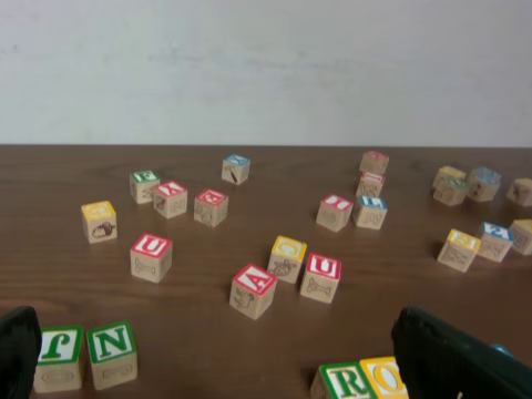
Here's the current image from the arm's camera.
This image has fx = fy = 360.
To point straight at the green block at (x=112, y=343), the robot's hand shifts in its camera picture down.
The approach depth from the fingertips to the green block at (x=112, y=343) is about 10.5 cm.
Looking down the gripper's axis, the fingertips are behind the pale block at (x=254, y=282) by 17.4 cm.
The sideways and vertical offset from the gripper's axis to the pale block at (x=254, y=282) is 3.4 cm right and 12.6 cm down.
